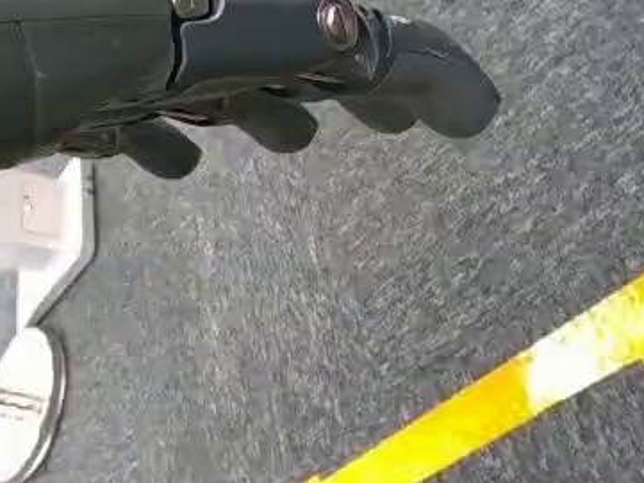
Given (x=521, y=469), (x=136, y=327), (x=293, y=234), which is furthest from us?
(x=136, y=327)

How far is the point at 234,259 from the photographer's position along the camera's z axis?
1391 mm

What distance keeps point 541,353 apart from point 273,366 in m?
0.471

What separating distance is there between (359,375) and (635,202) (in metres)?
0.407

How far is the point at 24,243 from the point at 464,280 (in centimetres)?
149.6

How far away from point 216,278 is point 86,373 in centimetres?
48.7

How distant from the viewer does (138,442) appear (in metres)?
1.424

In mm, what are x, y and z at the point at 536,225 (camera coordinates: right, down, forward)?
(248, -17, 930)

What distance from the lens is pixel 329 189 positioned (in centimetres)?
126.1

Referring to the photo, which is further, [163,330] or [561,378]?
[163,330]

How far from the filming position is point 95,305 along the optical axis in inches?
70.03

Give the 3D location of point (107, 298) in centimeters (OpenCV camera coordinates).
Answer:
(-49.0, 13.1, 173.6)

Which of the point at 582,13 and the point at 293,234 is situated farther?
the point at 293,234

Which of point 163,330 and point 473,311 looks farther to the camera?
point 163,330

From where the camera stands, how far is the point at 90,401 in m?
1.633

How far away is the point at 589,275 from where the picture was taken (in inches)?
33.53

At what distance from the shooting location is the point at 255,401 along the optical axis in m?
1.200

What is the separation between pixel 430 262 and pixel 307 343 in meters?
0.238

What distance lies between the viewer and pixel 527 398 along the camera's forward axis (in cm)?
84.1

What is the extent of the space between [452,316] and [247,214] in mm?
551

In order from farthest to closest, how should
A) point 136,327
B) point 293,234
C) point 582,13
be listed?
point 136,327, point 293,234, point 582,13

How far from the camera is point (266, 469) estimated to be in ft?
3.677

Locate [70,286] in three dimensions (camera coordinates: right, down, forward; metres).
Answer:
(-0.643, 0.114, 1.935)
